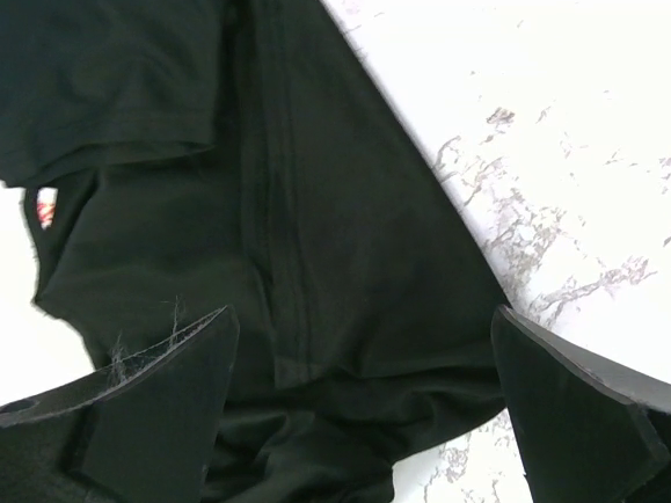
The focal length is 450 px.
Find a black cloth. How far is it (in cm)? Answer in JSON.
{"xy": [230, 163], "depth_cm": 23.6}
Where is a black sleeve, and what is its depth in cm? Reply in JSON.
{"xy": [109, 62], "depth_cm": 22.1}
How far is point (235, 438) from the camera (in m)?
0.221
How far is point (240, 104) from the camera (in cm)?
23.6
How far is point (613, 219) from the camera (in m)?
0.215
